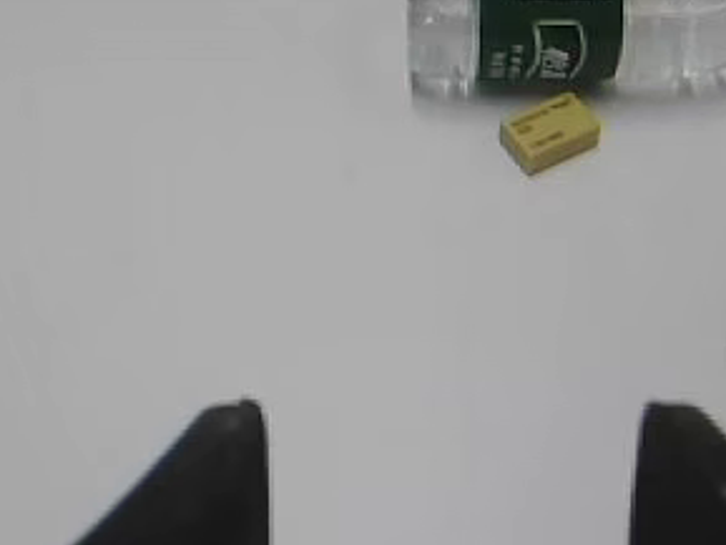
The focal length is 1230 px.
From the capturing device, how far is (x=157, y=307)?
0.426m

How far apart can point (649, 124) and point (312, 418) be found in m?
0.176

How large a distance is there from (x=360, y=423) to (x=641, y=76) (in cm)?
17.6

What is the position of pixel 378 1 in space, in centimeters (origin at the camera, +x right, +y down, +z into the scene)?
(0.6, -11.4, 51.3)

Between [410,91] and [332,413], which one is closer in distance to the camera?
[332,413]

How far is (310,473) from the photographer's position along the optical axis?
38.7cm

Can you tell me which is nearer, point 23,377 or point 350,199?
point 23,377

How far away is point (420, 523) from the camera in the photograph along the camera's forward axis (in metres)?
0.376

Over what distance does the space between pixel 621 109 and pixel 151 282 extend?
0.622 ft

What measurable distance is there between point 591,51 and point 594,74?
0.041 feet

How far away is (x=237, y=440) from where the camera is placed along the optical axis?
0.109 m

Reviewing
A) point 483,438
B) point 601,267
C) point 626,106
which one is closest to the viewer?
point 483,438

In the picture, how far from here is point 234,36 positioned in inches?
19.81

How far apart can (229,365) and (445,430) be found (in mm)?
74

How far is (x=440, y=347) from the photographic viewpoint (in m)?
0.411

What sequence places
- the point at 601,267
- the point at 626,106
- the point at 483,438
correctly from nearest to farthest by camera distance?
1. the point at 483,438
2. the point at 601,267
3. the point at 626,106

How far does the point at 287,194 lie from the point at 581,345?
12.1cm

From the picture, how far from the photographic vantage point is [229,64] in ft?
1.622

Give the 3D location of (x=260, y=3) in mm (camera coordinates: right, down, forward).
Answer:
(-44, -113, 515)

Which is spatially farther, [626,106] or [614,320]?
[626,106]

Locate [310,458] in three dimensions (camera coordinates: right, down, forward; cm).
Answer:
(-1.6, 5.7, 39.0)

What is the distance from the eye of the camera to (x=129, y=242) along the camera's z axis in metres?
0.443

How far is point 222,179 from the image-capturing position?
18.05 inches
